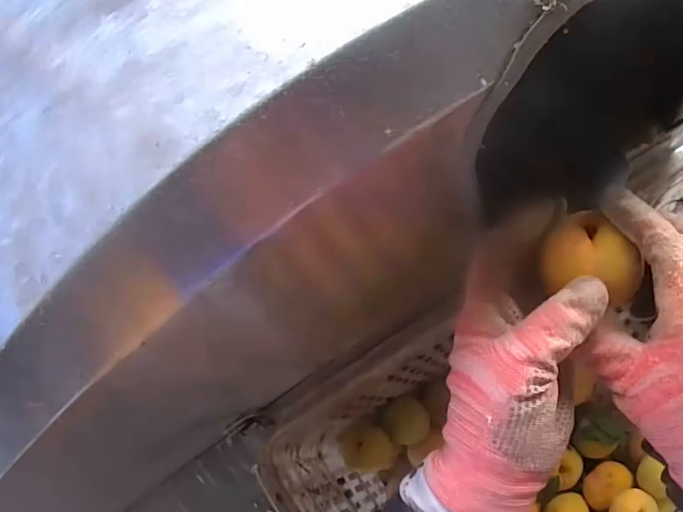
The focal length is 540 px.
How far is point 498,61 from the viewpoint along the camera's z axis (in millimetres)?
193

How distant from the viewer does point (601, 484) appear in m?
0.542

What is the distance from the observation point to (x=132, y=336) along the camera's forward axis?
220mm

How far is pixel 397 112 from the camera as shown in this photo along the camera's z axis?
198mm

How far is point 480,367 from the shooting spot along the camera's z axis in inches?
9.43

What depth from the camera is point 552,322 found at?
0.230m

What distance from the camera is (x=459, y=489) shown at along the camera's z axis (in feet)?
0.778

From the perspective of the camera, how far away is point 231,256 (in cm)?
21.2

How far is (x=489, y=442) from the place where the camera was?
0.753ft
